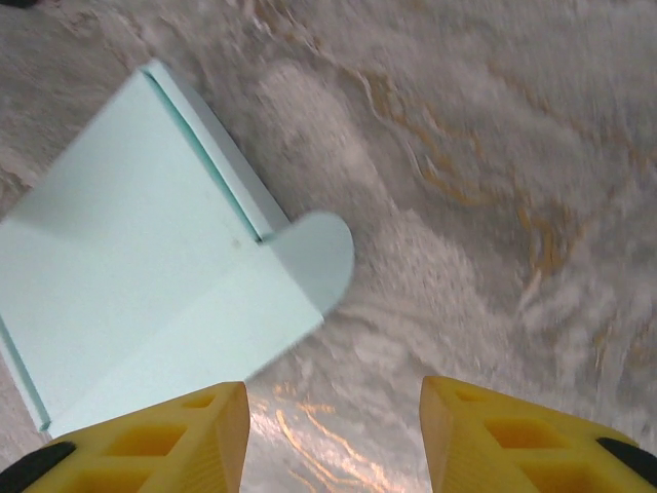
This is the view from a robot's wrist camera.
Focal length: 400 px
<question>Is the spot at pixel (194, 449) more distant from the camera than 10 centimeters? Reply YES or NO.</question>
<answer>NO.</answer>
